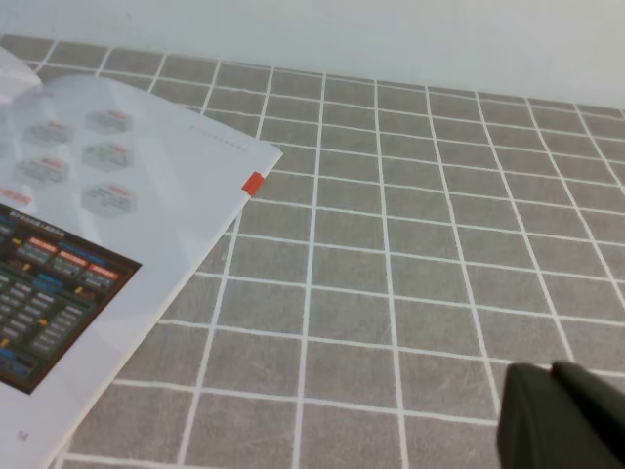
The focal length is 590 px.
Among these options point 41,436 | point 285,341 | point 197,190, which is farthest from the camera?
point 197,190

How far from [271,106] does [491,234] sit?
0.21 metres

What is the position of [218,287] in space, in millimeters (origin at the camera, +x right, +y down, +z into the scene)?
(-46, 20, 328)

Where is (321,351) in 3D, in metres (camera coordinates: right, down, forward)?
(0.010, 0.051, 0.304)

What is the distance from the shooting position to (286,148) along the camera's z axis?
452 mm

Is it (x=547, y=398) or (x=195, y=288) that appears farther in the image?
(x=195, y=288)

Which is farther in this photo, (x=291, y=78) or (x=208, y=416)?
(x=291, y=78)

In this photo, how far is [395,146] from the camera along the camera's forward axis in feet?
1.56

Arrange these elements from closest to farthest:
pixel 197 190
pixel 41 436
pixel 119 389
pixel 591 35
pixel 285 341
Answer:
pixel 41 436, pixel 119 389, pixel 285 341, pixel 197 190, pixel 591 35

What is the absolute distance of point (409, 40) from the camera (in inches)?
21.11

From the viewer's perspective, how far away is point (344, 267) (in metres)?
0.36

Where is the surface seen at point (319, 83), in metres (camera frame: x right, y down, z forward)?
(0.016, -0.153, 0.541)

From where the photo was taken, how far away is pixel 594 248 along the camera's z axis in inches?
15.96

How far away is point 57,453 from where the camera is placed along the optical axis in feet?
0.80

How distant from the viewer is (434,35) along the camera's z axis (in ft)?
1.75

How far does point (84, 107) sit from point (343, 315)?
26.4 centimetres

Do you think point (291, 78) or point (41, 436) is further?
point (291, 78)

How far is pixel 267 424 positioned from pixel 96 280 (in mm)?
121

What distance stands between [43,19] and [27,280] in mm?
318

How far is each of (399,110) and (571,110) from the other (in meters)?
0.17

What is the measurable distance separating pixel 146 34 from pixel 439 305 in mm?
367

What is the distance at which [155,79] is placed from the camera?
1.648 feet

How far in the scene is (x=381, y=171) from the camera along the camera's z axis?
444 mm
